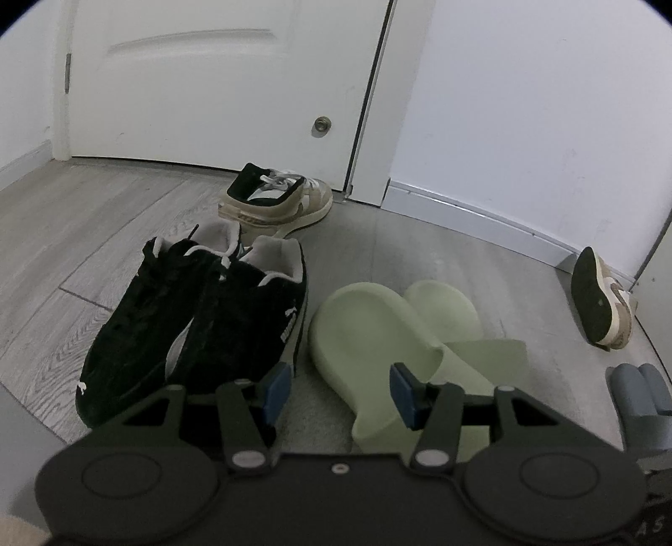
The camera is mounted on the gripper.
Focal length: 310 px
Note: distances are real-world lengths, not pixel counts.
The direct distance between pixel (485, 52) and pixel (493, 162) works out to 21.4 cm.
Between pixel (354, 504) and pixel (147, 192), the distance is 60.8 cm.
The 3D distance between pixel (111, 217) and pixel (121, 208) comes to 2.8 cm.
